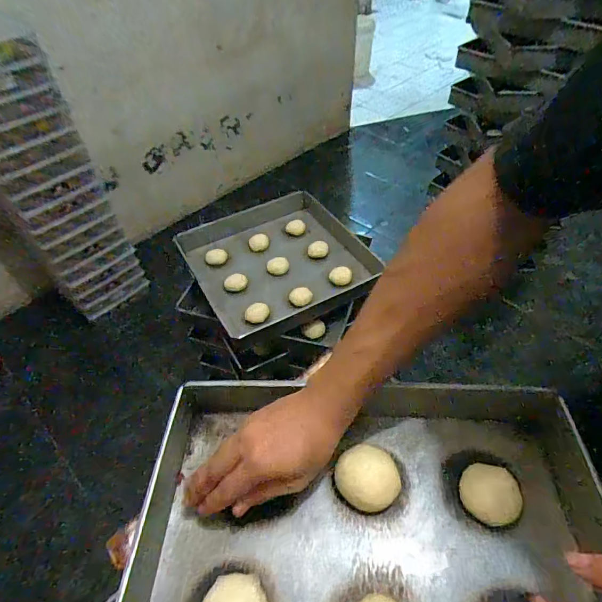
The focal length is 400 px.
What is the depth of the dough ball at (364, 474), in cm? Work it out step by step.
Endpoints: (367, 443), (367, 513)
Actual span ≈ 7.2 cm
Apparent span = 513 − 443 = 70 px
Distance from the camera = focal length × actual span / apparent span = 400 × 7.2 / 70 = 41.1 cm
